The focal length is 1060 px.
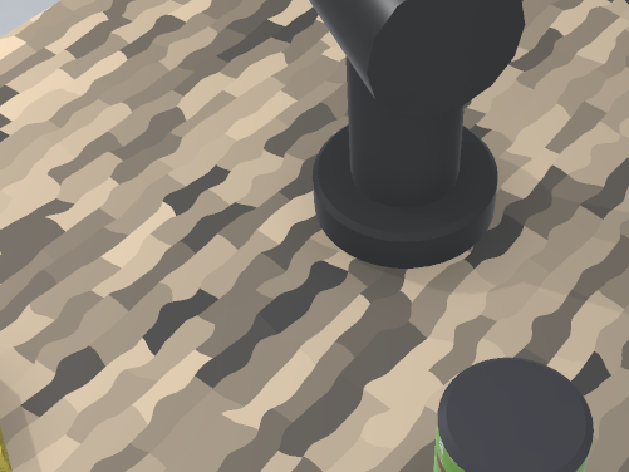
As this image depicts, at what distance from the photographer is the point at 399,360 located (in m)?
0.661

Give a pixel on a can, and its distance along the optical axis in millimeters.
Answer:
[509,452], 491 millimeters

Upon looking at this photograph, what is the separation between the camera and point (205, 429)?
2.085 feet

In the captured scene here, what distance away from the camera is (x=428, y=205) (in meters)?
0.700

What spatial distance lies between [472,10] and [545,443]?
0.770 feet

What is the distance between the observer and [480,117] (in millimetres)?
806

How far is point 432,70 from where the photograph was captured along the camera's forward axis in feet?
1.950

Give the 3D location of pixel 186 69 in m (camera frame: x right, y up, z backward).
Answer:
(-0.104, 0.136, -0.862)

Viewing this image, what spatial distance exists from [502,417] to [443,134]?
0.712 ft

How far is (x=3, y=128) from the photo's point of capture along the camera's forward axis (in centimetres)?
82.6

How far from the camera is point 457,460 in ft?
1.619

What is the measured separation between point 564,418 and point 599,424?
0.134 meters

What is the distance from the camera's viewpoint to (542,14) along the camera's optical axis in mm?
887

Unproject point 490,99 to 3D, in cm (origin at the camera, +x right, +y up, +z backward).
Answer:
(13.6, 10.6, -81.9)
